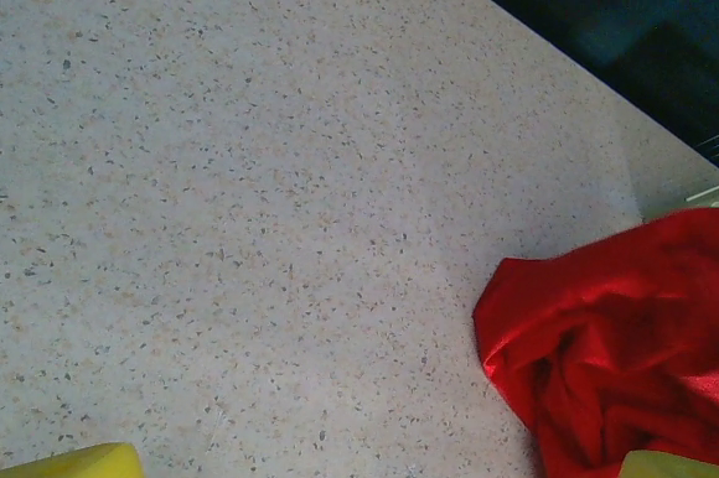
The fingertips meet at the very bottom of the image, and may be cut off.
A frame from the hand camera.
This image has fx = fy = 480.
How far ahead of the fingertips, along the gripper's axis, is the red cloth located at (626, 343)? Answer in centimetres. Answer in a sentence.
The approach-axis offset between the TCP and the red cloth located at (626, 343) is 19.2 cm.

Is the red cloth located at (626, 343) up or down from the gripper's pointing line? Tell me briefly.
You'd move down.

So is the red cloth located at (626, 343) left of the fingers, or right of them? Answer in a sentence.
Horizontally, the red cloth located at (626, 343) is offset from the gripper to the right.

